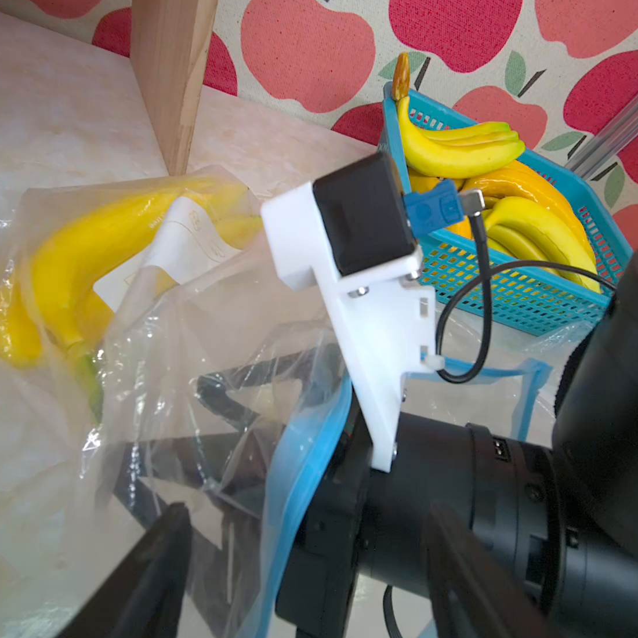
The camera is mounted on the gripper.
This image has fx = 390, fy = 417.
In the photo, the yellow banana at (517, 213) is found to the right of the gripper.
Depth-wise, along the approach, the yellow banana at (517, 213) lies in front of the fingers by 38.0 cm.
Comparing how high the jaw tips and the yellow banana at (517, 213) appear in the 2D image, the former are lower.
